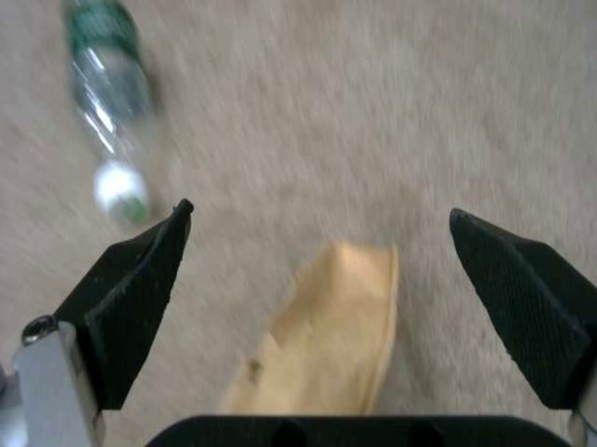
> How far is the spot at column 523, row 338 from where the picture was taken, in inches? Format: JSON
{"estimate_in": 3.3}
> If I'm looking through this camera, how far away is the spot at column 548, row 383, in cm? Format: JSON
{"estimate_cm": 7.7}
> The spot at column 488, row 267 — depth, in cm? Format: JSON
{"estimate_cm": 9.8}
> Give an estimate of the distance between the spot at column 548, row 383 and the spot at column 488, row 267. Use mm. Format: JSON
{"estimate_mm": 30}
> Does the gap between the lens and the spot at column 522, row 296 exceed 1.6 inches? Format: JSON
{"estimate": true}
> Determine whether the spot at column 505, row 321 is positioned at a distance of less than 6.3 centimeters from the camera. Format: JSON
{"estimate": false}
